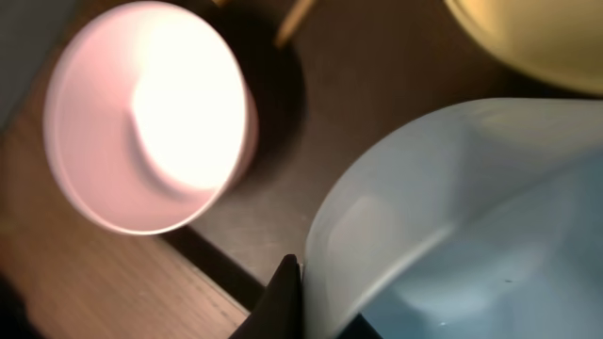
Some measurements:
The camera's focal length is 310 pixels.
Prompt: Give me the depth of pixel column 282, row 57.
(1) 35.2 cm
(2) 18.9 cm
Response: (2)

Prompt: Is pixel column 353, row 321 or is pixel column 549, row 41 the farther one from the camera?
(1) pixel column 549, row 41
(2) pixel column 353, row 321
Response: (1)

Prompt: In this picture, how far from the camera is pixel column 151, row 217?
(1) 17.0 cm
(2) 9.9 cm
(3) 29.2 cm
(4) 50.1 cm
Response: (1)

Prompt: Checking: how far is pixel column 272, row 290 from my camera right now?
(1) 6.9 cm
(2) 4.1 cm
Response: (1)

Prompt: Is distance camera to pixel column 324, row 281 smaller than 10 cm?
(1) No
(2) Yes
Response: (2)

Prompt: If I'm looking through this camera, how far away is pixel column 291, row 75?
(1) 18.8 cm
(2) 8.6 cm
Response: (1)

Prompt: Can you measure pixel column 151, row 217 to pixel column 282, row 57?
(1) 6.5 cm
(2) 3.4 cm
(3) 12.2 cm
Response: (3)

